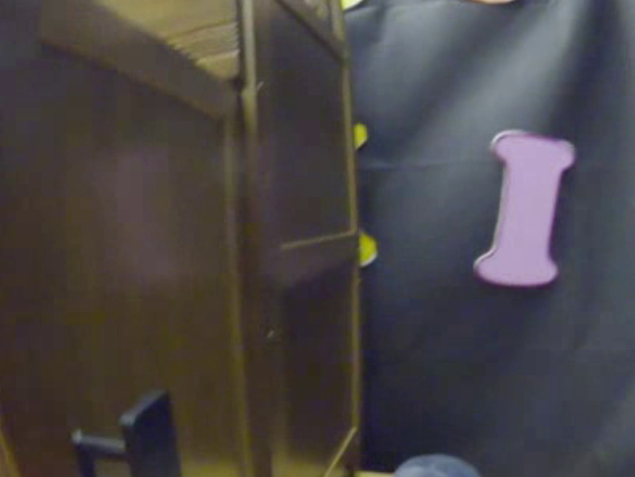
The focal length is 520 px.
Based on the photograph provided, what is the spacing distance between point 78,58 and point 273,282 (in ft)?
0.887

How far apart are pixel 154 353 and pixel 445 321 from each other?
0.707 meters

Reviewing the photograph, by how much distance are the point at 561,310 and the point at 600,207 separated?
0.221 m

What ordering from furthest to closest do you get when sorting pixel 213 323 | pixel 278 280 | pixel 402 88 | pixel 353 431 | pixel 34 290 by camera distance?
pixel 402 88 > pixel 353 431 > pixel 278 280 > pixel 213 323 > pixel 34 290

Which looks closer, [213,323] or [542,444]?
[213,323]

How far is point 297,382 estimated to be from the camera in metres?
0.468

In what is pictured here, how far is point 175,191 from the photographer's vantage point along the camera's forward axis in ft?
0.909

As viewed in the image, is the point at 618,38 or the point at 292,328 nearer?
the point at 292,328

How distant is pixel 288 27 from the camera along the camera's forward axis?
1.604 ft

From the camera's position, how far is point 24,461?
127 mm

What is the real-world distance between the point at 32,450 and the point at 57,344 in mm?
45

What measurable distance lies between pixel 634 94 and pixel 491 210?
15.68 inches

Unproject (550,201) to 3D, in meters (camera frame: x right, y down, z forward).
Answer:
(0.403, -0.092, 0.820)

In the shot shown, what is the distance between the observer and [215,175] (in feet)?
1.122

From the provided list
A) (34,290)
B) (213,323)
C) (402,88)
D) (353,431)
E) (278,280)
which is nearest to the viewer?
(34,290)

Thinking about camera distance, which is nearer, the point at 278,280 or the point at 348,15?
the point at 278,280

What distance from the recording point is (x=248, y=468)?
38.1 centimetres

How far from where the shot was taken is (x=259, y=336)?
0.385 meters

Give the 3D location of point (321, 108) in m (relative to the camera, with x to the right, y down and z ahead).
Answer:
(0.007, -0.176, 0.586)

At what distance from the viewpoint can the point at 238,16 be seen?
0.382m

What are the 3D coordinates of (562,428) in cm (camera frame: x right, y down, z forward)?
(47.1, 37.1, 80.4)

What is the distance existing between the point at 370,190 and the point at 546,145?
1.084 ft

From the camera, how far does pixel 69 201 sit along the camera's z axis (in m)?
0.177
